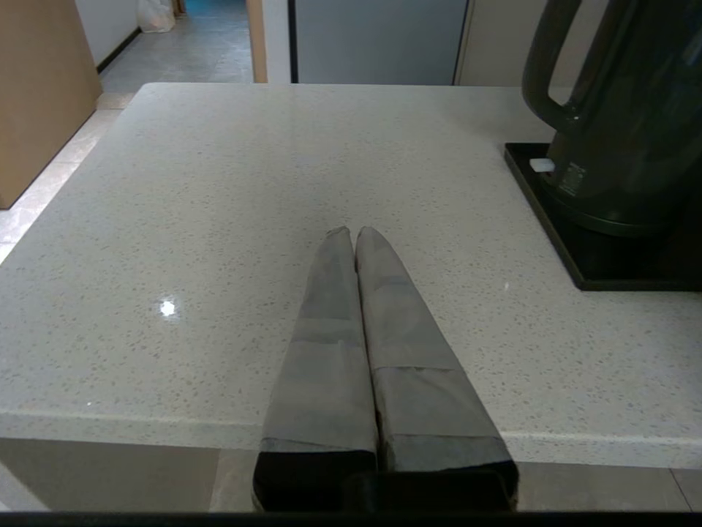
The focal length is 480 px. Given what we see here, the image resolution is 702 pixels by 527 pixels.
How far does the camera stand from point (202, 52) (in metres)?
2.822

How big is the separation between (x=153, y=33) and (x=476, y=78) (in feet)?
7.592

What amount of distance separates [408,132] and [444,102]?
104 millimetres

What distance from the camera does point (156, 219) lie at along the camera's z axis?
0.472m

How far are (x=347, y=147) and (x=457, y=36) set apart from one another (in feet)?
4.166

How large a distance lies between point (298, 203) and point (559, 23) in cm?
27.8

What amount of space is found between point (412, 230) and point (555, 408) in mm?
206

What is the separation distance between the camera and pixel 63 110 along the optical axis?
1957 millimetres

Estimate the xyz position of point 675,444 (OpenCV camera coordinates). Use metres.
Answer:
(0.213, 0.120, 0.330)

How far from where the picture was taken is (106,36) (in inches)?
102.78

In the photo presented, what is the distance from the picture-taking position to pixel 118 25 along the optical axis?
277.0 centimetres

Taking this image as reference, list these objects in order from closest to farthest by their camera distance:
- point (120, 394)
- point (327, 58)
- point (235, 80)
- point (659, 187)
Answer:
point (120, 394)
point (659, 187)
point (327, 58)
point (235, 80)

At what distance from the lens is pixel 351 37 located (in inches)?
64.47

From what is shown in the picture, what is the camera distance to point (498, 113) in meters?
0.664

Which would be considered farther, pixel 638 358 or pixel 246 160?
pixel 246 160

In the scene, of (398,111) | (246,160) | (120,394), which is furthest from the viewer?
(398,111)

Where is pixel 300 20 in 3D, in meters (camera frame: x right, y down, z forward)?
(-0.176, -0.822, 1.605)

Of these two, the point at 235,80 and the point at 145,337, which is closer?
the point at 145,337

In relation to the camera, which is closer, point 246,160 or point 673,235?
point 673,235

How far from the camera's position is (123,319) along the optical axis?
37.8cm

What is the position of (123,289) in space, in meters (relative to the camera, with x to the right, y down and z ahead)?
(-0.201, 0.023, 0.402)

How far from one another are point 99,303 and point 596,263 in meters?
0.434

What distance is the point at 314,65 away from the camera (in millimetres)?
1707
